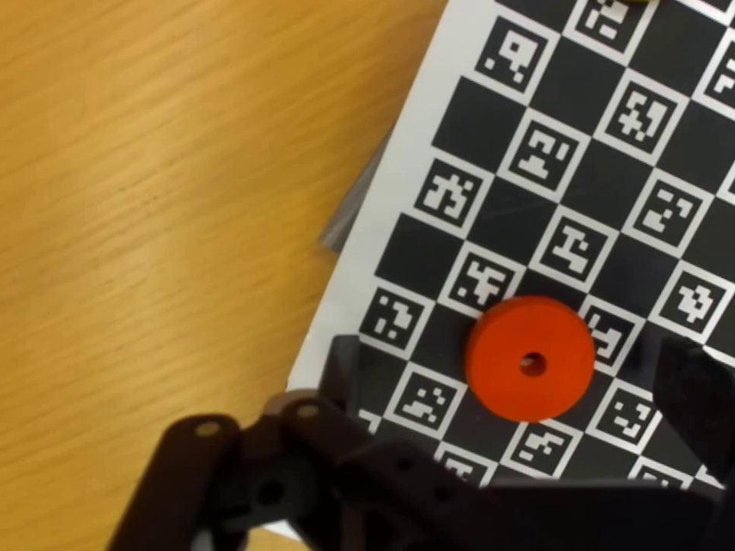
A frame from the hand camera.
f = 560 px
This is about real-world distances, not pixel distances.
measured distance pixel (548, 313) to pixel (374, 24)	3.9 inches
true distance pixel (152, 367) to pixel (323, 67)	4.5 inches
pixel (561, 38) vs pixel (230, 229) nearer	pixel (561, 38)
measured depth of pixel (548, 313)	6.1 inches
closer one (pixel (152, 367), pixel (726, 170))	pixel (726, 170)
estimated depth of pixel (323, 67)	6.8 inches
